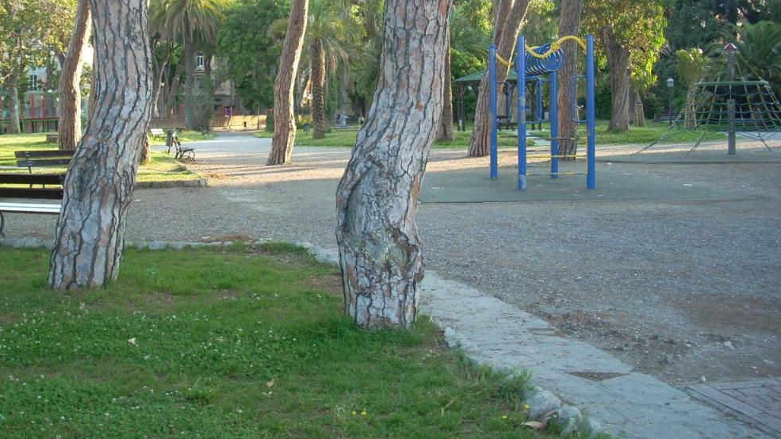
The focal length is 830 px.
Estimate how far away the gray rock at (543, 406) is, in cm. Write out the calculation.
Endpoints: (525, 404), (562, 404)
Physical size: about 15.7 cm
Size in the image = 562 - 525 = 37 px
Depth = focal length * physical size / size in the image = 830 * 15.7 / 37 = 352.2 cm
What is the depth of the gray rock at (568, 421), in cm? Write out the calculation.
Endpoints: (568, 405), (568, 433)
Physical size: about 11.5 cm
Size in the image = 433 - 405 = 28 px
Depth = focal length * physical size / size in the image = 830 * 11.5 / 28 = 340.9 cm
